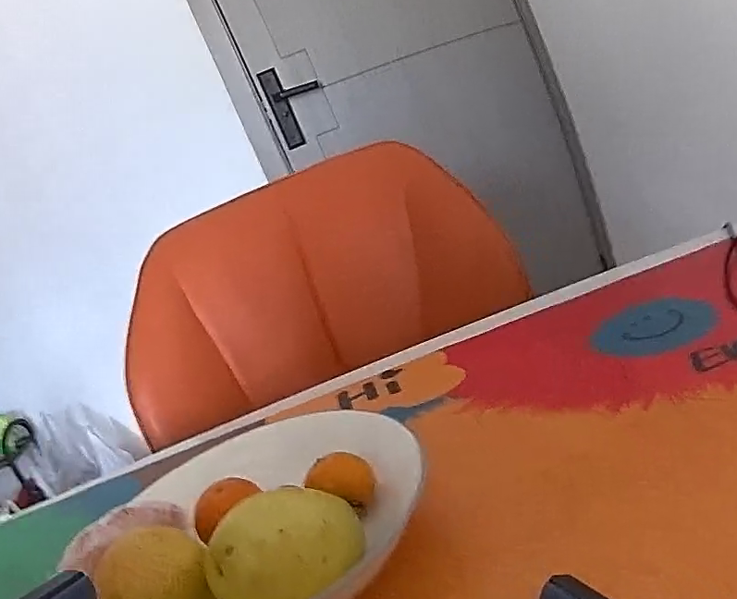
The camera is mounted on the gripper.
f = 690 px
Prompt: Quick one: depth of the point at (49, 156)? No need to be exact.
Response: About 6 ft.

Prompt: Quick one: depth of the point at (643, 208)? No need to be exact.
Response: About 6 ft.

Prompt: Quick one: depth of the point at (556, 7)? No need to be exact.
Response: About 5 ft.

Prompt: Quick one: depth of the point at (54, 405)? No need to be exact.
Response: About 6 ft.

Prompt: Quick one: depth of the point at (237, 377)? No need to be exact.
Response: About 3 ft.

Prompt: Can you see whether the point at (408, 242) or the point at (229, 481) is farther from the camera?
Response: The point at (408, 242).

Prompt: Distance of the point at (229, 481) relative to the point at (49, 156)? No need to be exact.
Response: About 6 ft.

